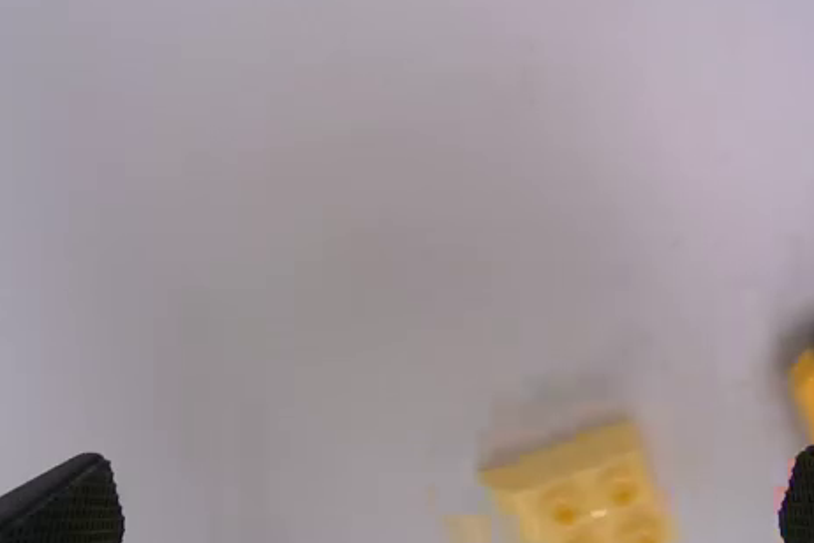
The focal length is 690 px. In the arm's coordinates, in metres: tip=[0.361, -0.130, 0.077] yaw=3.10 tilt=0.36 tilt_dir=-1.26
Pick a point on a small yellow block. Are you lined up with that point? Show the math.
Small yellow block: at (585, 505)
Spot straight below the gripper: (499, 315)
Gap right in the image ~ 0.024 m
Gap up in the image ~ -0.047 m
Image right, in the arm's axes = (cos(yaw), sin(yaw)) = (cos(3.10), sin(3.10)) = (-0.999, 0.042)
Image up, in the arm's axes = (-sin(yaw), cos(yaw)) = (-0.042, -0.999)
Move = gap right * image right + gap up * image up = 0.024 * (-0.999, 0.042) + (-0.047) * (-0.042, -0.999) = (-0.022, 0.048) m
Goal = tip + move = (0.361, -0.130) + (-0.022, 0.048) = (0.339, -0.082) m
Length of the move = sqrt((-0.022)**2 + 0.048**2) = 0.053 m
Lined up (within 0.02 m)? 0.053 >= 0.02, so no
